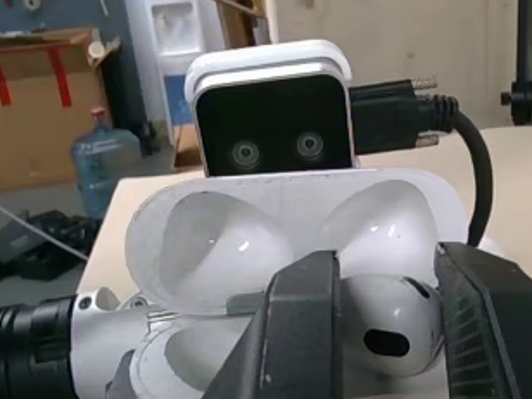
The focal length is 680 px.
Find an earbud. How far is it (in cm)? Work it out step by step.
Location: (389, 311)
Endpoints: (392, 277), (392, 375)
Apparent size = 375 - 277 = 98 px
Actual size ≈ 1.4 cm
Distance from the camera = focal length · actual size / apparent size = 680 · 1.4 / 98 = 9.7 cm
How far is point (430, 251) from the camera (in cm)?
11.1
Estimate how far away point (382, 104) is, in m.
0.179
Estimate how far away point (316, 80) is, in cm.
16.3
